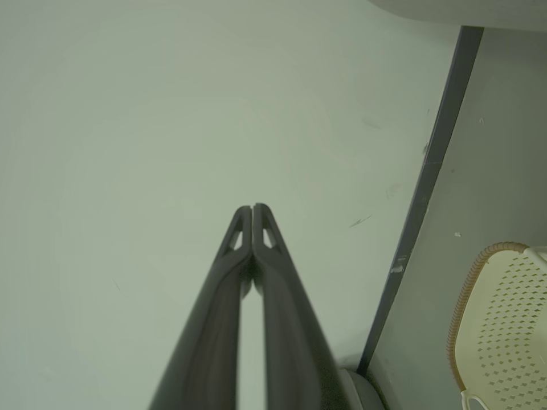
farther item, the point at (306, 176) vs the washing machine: not in this picture
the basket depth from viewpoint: 18.4in
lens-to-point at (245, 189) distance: 23.9in
